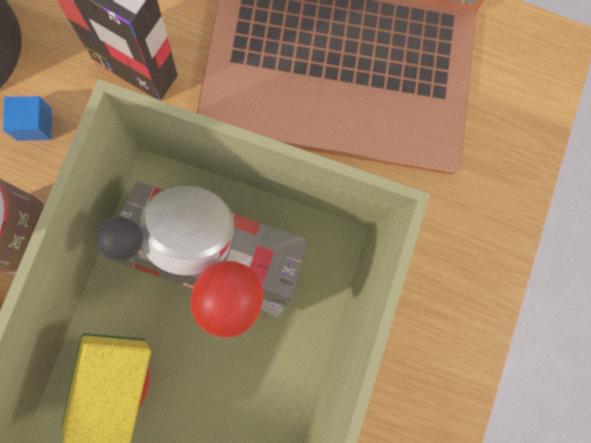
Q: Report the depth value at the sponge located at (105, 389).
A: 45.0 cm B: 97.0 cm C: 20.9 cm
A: A
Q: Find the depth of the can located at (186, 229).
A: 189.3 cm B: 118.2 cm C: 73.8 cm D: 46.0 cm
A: D
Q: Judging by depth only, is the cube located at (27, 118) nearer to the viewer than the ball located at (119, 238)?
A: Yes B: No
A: B
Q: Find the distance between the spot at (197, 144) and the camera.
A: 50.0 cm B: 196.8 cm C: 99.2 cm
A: A
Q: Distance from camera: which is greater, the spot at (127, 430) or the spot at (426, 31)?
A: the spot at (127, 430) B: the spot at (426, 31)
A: B
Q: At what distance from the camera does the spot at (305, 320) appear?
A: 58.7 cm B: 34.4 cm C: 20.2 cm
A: A
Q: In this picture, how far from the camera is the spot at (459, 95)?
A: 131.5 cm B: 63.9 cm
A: B
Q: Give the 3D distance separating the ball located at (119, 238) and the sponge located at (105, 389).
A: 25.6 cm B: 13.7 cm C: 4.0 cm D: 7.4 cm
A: B
